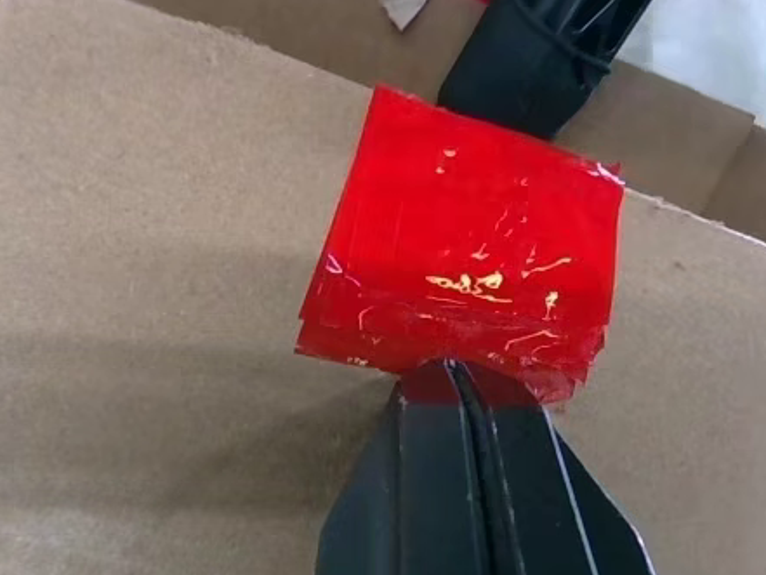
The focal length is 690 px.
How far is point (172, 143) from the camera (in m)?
0.096
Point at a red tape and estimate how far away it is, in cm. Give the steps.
Position in the image: (459, 256)
Edges: (333, 217), (612, 310)
Span in the image = sqrt((612 - 333)^2 + (310 - 217)^2) = 294 px
Physical span ≈ 4.5 cm
Depth = focal length * physical span / span in the image = 690 * 4.5 / 294 = 10.6 cm
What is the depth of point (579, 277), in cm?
10.4
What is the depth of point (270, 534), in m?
0.089
